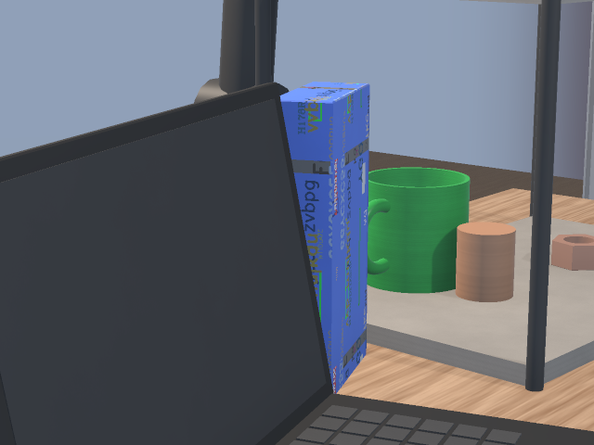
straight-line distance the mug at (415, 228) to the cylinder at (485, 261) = 2 inches
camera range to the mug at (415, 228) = 38 inches
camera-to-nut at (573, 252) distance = 41 inches
